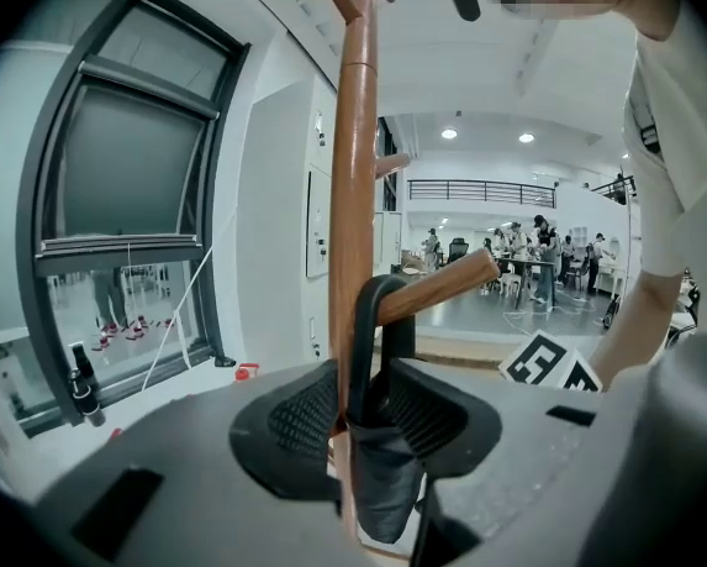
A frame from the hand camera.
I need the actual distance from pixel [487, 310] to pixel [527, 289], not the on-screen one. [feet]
5.7 feet or so.
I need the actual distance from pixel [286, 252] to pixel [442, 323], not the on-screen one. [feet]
6.3 feet or so.
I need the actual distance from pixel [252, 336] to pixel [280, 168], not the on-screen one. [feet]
2.7 feet or so.
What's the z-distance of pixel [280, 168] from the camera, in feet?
Pixel [280, 168] sits about 2.2 feet away.
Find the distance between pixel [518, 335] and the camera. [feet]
About 4.8 feet.
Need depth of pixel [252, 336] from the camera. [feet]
About 2.9 feet from the camera.
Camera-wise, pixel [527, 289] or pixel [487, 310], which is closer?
Pixel [487, 310] is closer.
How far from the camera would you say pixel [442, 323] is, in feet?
About 6.6 feet.
